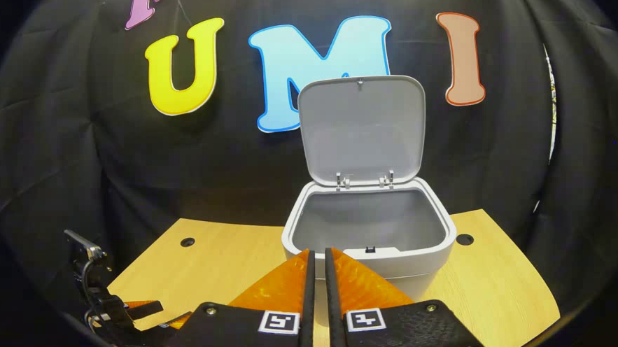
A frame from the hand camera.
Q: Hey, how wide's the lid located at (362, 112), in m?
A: 0.189 metres
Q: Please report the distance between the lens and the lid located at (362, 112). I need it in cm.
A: 31.8 centimetres
